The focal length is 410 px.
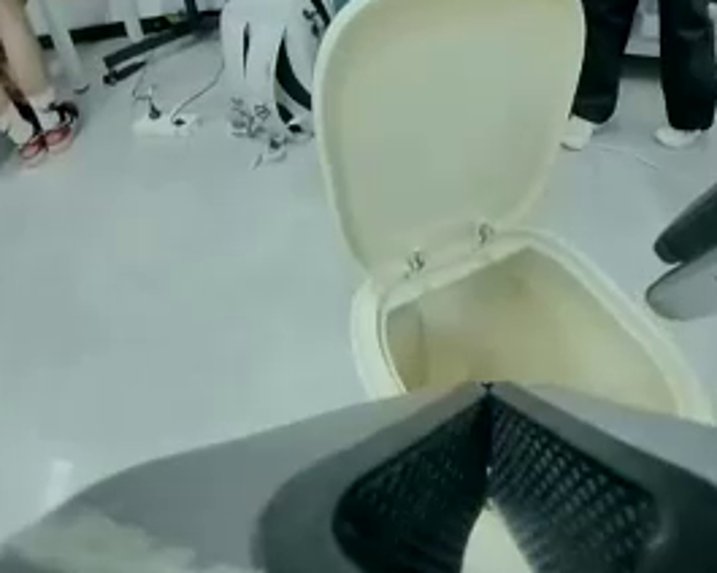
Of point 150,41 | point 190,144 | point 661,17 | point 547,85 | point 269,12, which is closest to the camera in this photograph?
point 547,85

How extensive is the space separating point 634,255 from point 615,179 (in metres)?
0.26

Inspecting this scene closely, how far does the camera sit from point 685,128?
0.89 metres

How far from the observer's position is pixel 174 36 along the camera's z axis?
1.61m

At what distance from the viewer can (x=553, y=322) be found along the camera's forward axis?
14.61 inches

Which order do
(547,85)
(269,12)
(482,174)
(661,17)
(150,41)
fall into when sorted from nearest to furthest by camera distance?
(547,85)
(482,174)
(661,17)
(269,12)
(150,41)

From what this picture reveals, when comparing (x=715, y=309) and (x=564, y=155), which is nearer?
(x=715, y=309)

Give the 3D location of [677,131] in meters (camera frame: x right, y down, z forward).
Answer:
(0.962, -0.443, 0.928)

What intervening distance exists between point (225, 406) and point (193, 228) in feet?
1.49

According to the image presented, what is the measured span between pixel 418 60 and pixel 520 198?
0.18 metres

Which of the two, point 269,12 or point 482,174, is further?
point 269,12

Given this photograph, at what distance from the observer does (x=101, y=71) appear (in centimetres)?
160.8

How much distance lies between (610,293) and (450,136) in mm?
196

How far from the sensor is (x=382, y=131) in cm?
23.5

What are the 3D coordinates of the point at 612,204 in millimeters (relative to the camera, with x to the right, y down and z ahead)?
(629, -186, 874)

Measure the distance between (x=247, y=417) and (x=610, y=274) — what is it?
2.503 ft

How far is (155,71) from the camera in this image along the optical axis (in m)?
1.55

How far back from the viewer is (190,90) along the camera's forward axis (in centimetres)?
141.5

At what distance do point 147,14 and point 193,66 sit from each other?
0.70 meters

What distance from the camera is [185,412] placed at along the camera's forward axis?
76.1cm

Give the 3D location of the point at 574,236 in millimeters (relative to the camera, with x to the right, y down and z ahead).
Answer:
(489, -100, 843)

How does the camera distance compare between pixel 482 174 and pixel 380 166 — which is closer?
pixel 380 166

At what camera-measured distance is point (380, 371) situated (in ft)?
1.01
